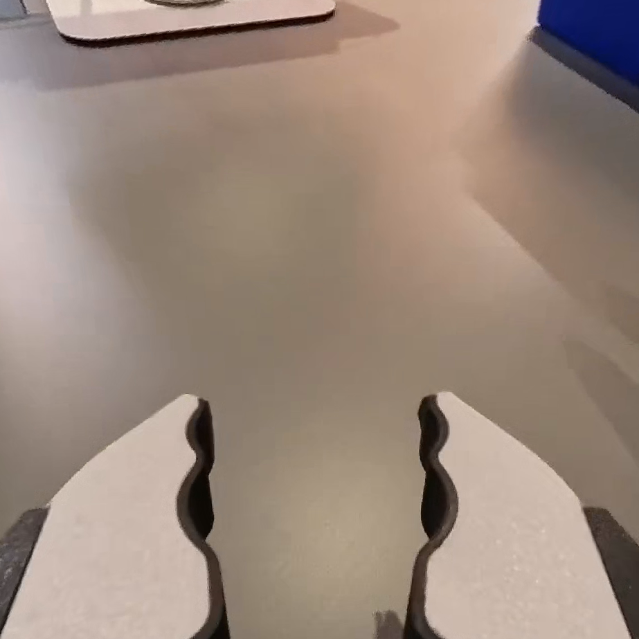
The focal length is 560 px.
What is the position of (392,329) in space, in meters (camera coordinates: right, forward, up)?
(0.034, 0.259, -0.008)

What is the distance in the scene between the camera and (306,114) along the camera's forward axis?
40.8cm

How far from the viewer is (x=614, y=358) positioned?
0.250m

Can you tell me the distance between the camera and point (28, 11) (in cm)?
51.4

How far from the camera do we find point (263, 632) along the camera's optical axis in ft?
0.513

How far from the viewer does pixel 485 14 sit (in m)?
0.555

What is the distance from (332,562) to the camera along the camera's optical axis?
17.4 cm

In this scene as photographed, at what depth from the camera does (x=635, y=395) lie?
234 millimetres

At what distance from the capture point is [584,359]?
24.9 centimetres

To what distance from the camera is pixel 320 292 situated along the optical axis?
0.909ft
